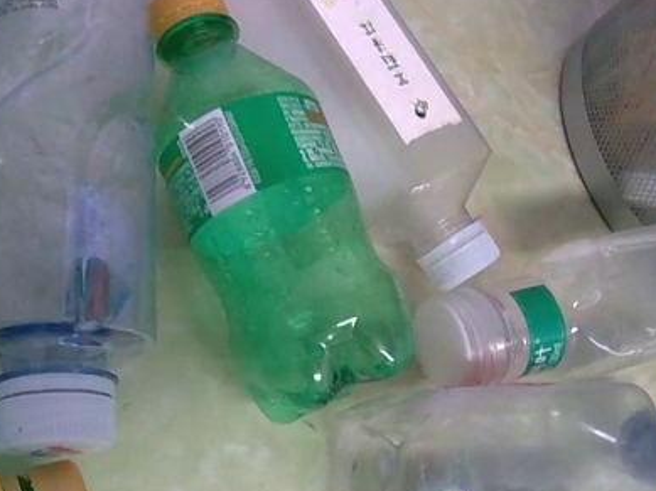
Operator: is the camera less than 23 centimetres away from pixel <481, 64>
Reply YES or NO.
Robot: NO
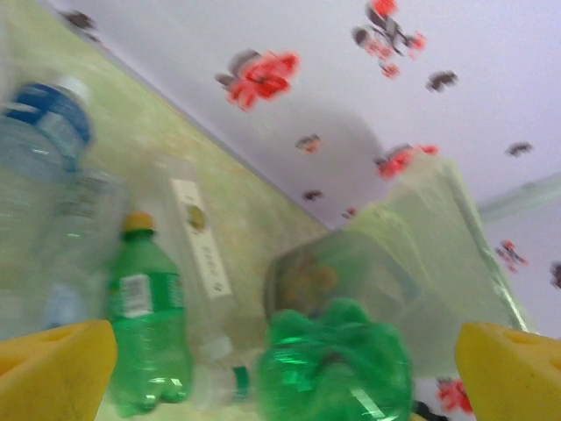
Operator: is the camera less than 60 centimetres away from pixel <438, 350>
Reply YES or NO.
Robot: YES
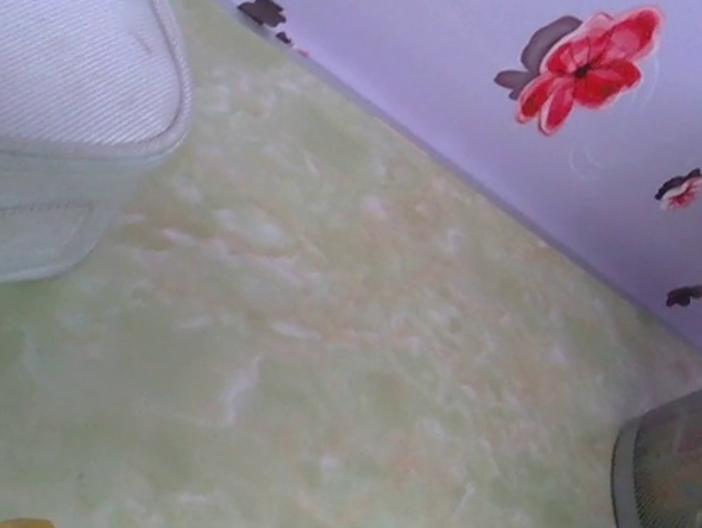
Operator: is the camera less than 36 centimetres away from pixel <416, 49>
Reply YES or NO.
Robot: NO
